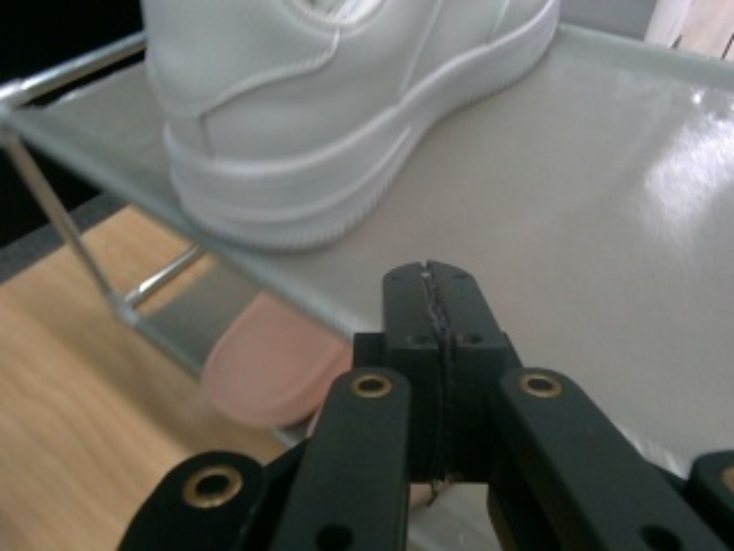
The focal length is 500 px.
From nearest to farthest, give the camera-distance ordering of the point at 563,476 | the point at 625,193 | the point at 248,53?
the point at 563,476, the point at 248,53, the point at 625,193

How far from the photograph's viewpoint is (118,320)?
16.30 inches

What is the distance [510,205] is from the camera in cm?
21.1

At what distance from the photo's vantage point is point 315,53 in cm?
15.2

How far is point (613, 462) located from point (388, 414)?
0.03 meters

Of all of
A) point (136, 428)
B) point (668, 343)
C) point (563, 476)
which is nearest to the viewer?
point (563, 476)

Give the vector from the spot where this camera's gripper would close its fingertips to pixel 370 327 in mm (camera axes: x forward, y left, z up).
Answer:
(50, 11, -10)

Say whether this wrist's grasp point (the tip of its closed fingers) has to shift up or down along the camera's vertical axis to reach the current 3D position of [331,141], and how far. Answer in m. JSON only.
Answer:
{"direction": "up", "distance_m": 0.052}

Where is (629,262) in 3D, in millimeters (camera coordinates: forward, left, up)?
(191, -103, 5)

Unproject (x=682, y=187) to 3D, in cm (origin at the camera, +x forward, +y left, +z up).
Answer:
(21.6, -14.0, 3.9)

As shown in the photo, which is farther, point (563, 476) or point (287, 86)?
point (287, 86)

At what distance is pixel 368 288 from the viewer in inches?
6.98

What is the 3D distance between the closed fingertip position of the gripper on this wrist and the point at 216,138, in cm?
9.1

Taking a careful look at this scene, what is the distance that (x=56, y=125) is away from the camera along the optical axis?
265mm

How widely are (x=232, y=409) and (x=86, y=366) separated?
146 mm

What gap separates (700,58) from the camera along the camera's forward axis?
26.9 cm

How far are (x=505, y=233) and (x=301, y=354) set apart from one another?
186 millimetres

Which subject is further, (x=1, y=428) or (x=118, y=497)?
(x=1, y=428)

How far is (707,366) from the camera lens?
6.48 inches

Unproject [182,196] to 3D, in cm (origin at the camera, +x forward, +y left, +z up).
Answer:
(19.0, 6.9, 3.0)

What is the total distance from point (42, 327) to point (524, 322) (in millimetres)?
401

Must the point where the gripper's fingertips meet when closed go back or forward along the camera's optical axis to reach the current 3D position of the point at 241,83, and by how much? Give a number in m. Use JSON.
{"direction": "forward", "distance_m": 0.036}

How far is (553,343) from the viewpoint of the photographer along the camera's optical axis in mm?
171

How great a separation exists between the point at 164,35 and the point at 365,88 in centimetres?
6.4

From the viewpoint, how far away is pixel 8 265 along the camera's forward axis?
1293mm

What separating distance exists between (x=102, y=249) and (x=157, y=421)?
0.659 ft

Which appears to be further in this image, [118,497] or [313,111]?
[118,497]
